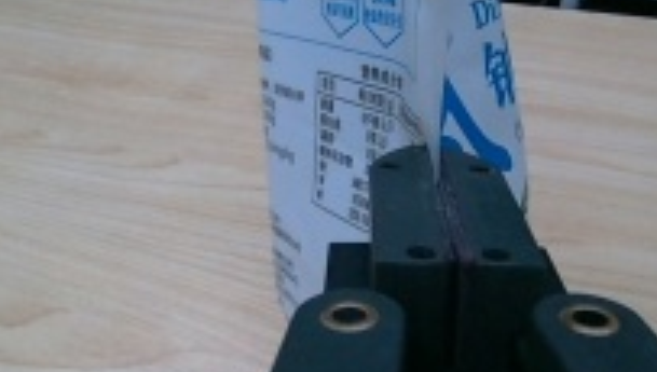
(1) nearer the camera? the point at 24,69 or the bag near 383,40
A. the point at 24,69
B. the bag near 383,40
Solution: B.
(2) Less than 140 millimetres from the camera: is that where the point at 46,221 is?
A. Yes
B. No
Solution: B.
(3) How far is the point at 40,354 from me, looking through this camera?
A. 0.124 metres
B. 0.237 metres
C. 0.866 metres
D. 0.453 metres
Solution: B.
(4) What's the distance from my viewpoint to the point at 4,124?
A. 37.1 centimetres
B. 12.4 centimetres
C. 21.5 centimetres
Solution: A.
